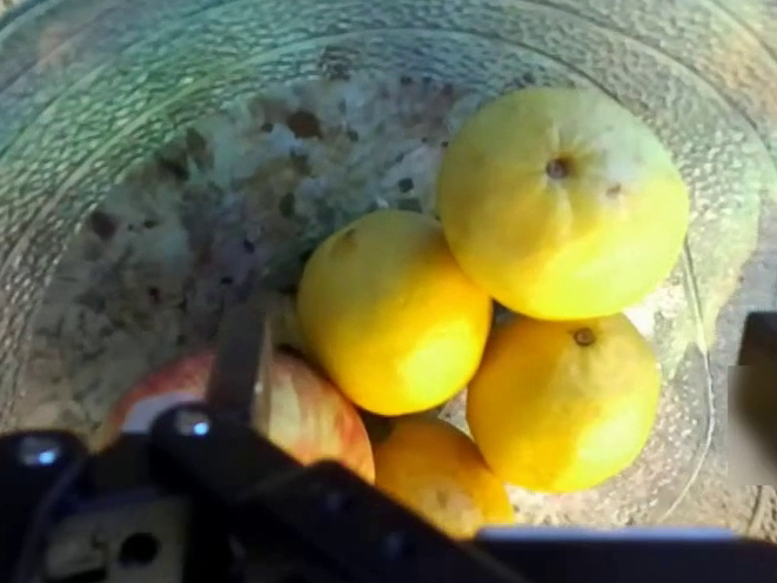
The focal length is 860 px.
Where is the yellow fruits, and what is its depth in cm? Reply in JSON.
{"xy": [564, 403], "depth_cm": 24.9}
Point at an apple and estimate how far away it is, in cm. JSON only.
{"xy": [317, 410], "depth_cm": 23.5}
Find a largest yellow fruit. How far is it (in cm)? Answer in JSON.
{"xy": [563, 201], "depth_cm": 20.5}
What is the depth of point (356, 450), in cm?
24.2
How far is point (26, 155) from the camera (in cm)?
20.0
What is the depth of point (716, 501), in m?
0.35
